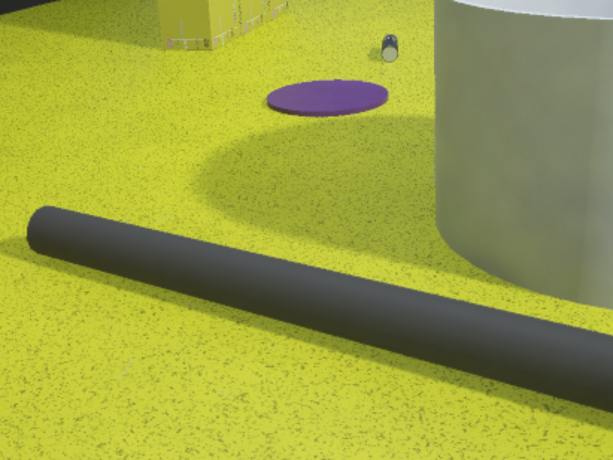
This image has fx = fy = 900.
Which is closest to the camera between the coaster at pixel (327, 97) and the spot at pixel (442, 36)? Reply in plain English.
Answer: It's the spot at pixel (442, 36).
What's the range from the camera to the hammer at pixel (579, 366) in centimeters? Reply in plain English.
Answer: 30.0 centimetres from the camera.
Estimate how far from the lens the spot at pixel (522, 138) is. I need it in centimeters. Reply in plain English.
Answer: It's about 36.9 centimetres away.
